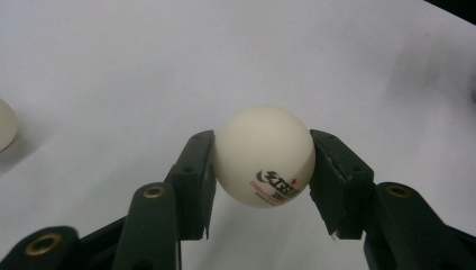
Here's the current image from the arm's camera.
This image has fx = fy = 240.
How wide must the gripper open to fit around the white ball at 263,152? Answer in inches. 1.3 in
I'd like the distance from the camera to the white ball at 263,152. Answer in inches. 2.7 in
